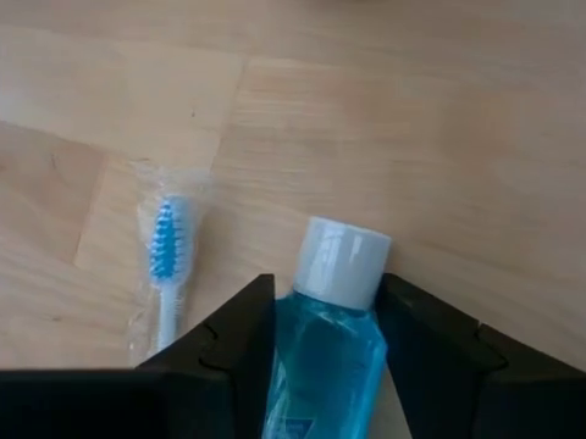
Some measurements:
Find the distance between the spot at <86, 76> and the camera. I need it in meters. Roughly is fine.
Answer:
Maybe 0.17 m.
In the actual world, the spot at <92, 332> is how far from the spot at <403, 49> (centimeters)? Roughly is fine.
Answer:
Best guess: 15 cm.
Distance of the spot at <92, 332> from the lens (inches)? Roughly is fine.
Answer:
I'd estimate 6 in.
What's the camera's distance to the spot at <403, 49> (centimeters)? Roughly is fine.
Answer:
Depth: 12 cm.
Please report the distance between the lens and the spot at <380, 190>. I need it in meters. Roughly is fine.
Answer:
Somewhere near 0.11 m.
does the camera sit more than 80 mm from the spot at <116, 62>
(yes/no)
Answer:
Yes
